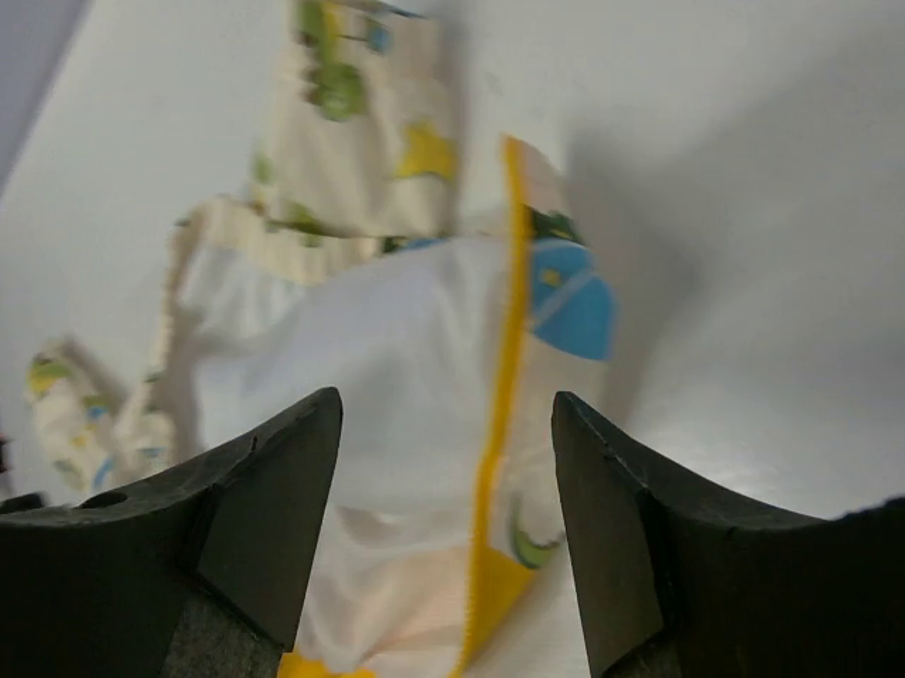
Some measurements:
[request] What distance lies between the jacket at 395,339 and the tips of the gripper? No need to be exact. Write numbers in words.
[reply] six centimetres
